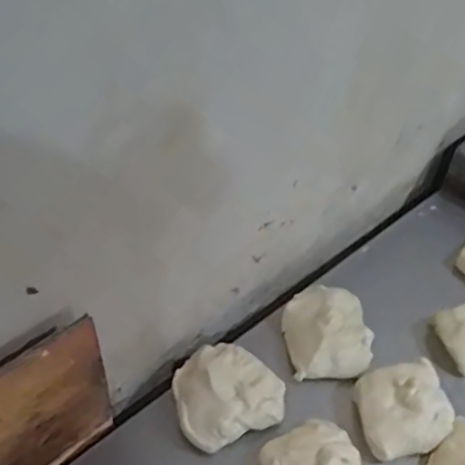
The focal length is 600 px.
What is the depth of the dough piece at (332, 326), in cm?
79.9
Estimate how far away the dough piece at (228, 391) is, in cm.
73.8
